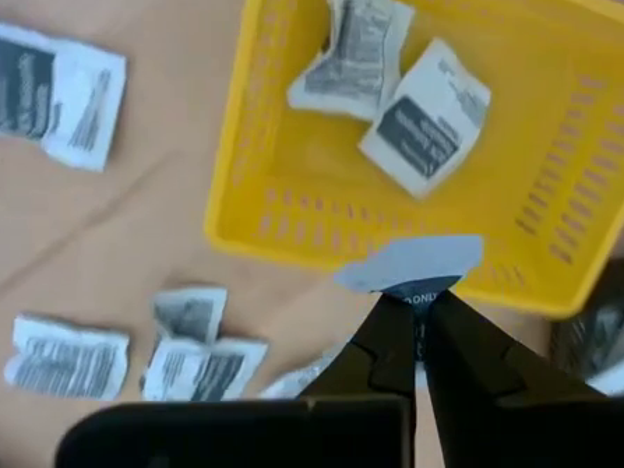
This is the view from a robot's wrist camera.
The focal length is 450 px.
The physical width of the barcode @ (x=64, y=369) comes out to 0.027 meters.
The distance between the lens and the small white packet @ (x=39, y=83) is 0.173 meters.
The barcode @ (x=64, y=369) and the small white packet @ (x=39, y=83) are 0.138 meters apart.
The range from the camera to the barcode @ (x=64, y=369) is 0.222 meters.
